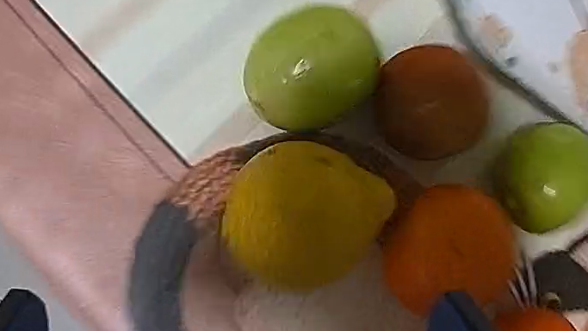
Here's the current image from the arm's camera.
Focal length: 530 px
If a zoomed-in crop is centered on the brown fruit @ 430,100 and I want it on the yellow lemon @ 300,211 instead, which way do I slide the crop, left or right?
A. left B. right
A
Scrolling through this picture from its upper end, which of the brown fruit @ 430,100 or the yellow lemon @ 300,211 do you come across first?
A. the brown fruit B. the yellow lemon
A
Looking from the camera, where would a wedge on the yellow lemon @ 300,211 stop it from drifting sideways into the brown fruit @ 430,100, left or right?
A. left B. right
B
